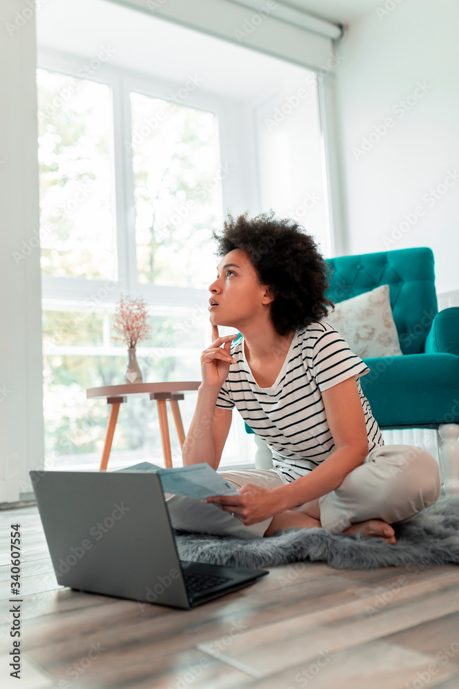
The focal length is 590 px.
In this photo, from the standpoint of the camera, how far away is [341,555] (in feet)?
3.53

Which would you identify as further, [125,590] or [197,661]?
[125,590]

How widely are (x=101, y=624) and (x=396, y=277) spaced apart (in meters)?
2.16

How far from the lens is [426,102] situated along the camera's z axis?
3.26 meters

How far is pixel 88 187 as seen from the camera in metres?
3.42

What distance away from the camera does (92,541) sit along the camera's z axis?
92 centimetres

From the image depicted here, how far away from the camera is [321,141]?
3.83 m

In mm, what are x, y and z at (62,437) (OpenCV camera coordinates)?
(-930, 515, 3268)

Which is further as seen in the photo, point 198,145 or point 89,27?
point 198,145

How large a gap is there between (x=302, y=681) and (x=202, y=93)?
3941mm

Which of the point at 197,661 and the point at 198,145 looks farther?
the point at 198,145

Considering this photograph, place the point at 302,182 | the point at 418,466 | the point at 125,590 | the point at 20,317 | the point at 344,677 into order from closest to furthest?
the point at 344,677 < the point at 125,590 < the point at 418,466 < the point at 20,317 < the point at 302,182

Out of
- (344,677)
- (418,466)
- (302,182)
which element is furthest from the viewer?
(302,182)

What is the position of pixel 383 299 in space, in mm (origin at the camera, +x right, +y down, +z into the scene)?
(633, -185, 2414)

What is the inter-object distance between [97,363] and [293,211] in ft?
5.37

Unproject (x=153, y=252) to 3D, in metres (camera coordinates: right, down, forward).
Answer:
(-0.47, -0.57, 3.64)

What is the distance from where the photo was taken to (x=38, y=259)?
2654 millimetres

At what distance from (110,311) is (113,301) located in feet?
0.22

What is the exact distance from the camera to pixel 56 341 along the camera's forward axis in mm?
3252

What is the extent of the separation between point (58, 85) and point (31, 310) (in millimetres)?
1552

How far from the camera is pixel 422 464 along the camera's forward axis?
3.85 feet

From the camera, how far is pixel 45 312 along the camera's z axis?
10.6 feet

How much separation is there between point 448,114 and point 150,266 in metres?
1.88
